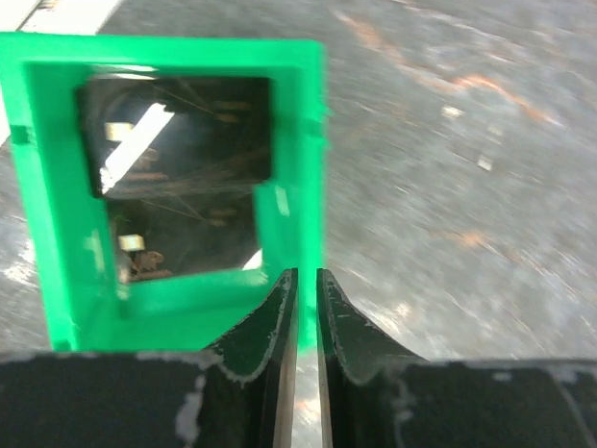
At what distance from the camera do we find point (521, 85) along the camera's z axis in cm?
28.4

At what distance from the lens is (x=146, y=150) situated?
20.6 cm

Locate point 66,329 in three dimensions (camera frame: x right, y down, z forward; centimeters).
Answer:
(-9.6, 4.4, 17.5)

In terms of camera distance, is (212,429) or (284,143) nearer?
(212,429)

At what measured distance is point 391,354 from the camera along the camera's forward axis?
0.078 meters

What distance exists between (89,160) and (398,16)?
0.194m

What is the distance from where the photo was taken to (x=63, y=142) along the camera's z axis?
178mm

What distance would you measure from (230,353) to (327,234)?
204mm

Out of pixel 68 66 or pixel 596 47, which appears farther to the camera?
pixel 596 47

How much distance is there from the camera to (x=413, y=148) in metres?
0.277

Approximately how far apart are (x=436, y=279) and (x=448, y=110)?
123mm

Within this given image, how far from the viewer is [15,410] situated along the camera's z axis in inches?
1.23

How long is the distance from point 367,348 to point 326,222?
199 millimetres

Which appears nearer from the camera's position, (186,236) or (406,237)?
(186,236)

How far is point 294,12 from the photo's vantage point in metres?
0.237

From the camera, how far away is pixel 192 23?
0.227 meters

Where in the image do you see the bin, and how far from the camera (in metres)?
(52, 236), 0.164 metres

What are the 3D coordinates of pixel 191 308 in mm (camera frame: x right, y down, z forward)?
(-68, 54, 267)
